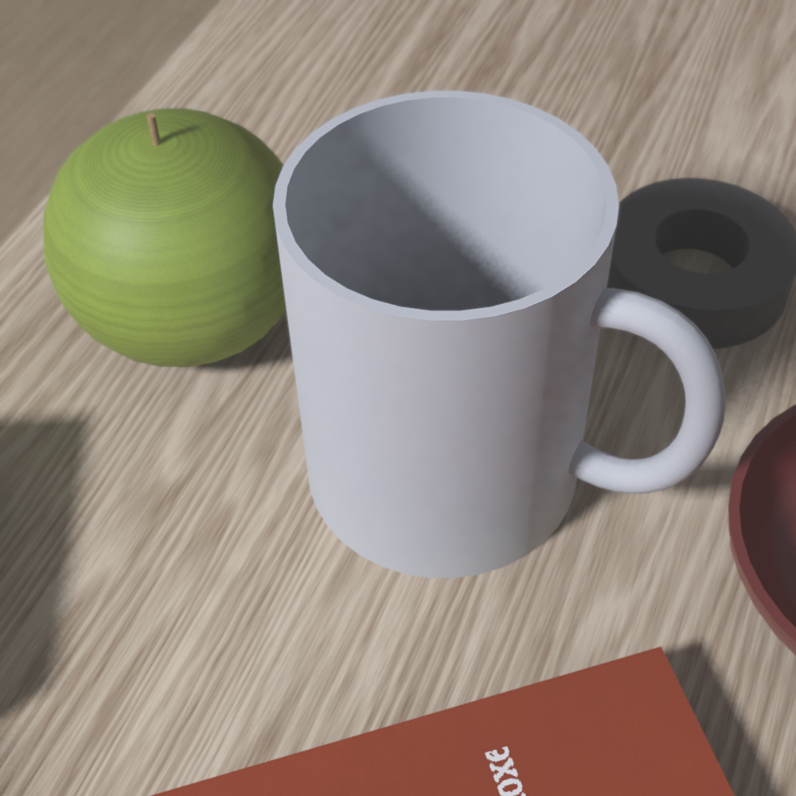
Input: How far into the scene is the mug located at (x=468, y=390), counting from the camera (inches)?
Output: About 11.6 inches
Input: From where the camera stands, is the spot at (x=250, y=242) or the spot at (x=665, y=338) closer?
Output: The spot at (x=665, y=338)
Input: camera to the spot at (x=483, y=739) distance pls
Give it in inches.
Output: About 12.2 inches
